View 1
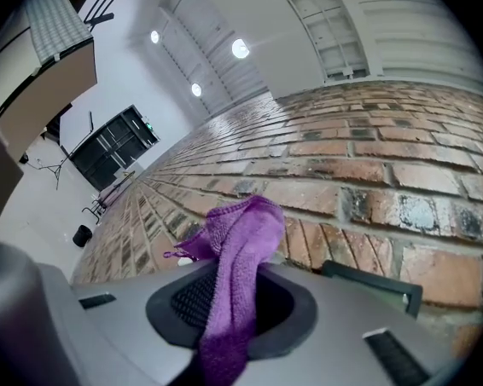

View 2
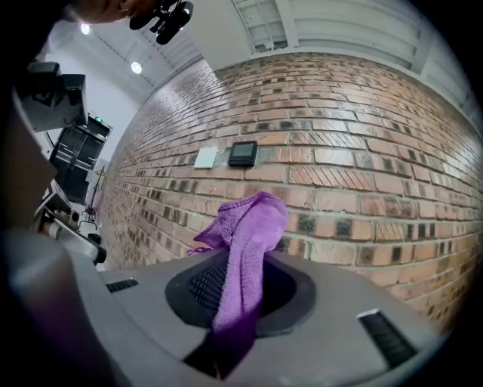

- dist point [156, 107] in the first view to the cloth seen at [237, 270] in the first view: 6462 mm
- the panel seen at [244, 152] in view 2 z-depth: 355 mm
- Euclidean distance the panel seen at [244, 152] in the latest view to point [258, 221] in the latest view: 293 mm
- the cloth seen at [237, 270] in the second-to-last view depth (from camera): 85 mm
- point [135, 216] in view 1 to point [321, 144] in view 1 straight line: 735 mm
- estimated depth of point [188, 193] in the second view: 421 mm
